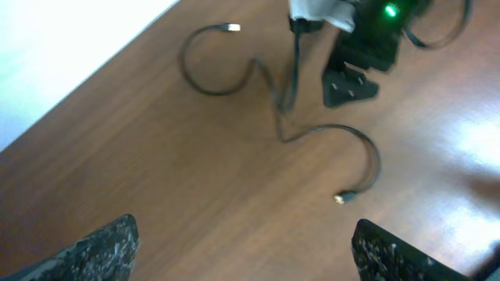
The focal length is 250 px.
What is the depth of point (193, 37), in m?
0.54
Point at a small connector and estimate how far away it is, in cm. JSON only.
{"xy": [344, 196], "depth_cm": 43.2}
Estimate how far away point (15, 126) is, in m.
0.53
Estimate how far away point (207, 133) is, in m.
0.49
